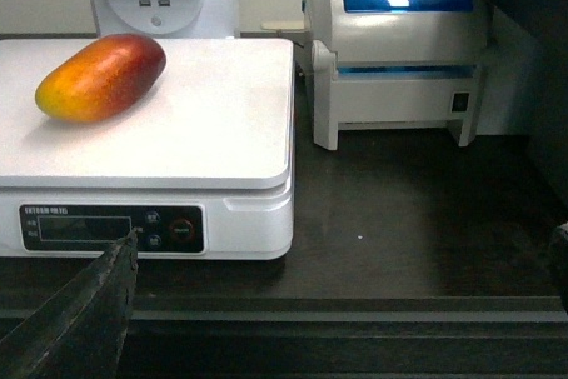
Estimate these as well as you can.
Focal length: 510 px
How wide is the mango near 103,76 from the gripper's point of view in inches? 2.3 inches
What's the camera's distance to the white-and-blue printer near 400,45 in inches? 19.0 inches
